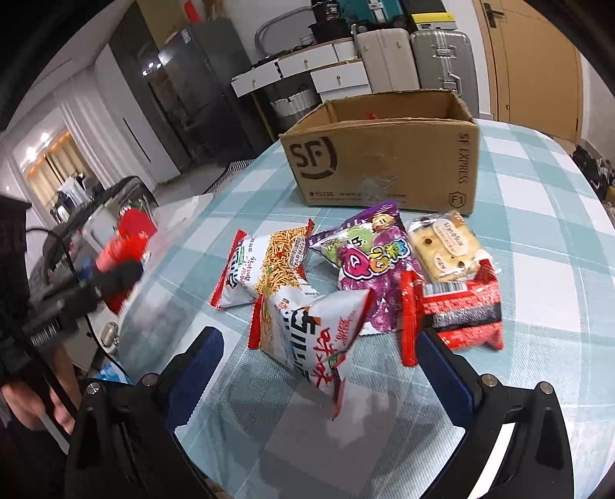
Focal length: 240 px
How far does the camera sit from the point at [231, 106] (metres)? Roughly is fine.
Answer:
Roughly 1.59 metres from the viewpoint.
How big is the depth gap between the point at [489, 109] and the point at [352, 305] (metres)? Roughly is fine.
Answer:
That's about 1.14 metres.
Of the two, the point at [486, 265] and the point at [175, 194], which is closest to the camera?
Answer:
The point at [486, 265] is nearer.
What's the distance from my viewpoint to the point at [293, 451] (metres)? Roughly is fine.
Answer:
Somewhere near 0.14 metres.
